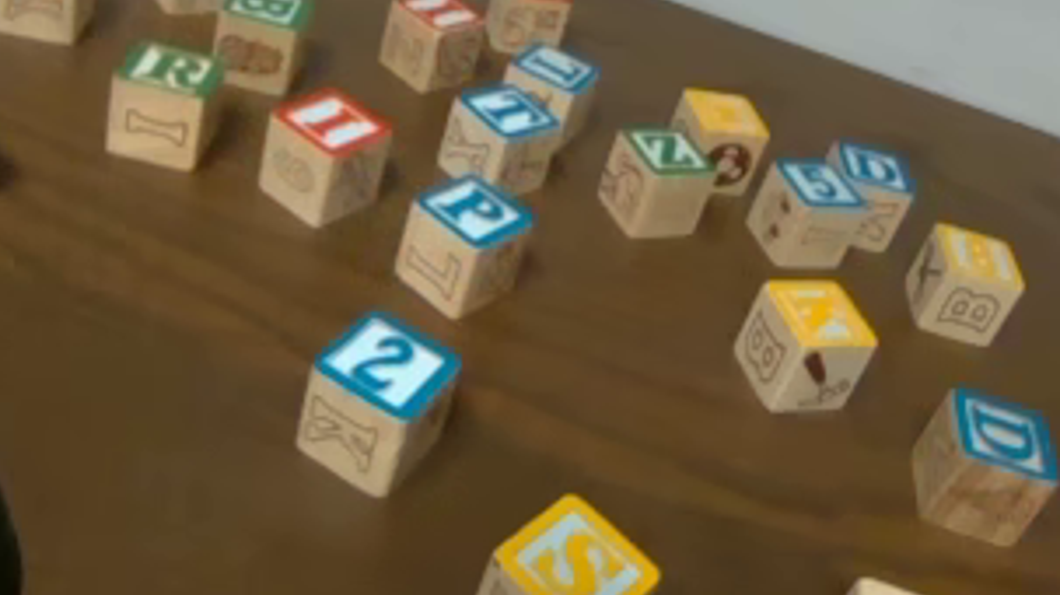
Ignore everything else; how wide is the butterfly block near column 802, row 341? I'd say 45 millimetres.
